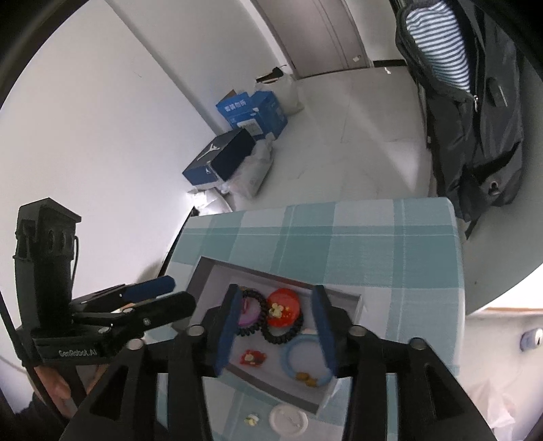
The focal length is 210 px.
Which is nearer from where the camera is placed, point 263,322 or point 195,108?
point 263,322

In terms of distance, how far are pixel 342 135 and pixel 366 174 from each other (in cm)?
34.9

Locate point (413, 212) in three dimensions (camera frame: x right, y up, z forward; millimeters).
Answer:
(162, 12, 202)

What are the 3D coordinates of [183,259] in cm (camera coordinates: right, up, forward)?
(-15.7, -6.7, 34.5)

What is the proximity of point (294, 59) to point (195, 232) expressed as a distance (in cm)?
232.3

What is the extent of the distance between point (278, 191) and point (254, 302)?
0.81m

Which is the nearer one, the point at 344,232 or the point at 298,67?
the point at 344,232

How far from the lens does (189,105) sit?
40.98 inches

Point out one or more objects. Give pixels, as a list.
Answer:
- blue bangle (292, 353)

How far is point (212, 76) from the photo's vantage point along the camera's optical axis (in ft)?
3.80

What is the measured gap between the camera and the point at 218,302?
0.25m

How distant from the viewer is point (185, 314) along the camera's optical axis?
0.12 meters

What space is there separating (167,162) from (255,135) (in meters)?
0.60

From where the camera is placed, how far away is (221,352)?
0.211ft

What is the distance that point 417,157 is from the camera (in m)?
0.74

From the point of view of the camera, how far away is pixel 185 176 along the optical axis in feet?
3.48

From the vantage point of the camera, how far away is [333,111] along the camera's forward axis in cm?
122.3

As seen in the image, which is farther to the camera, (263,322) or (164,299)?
(263,322)
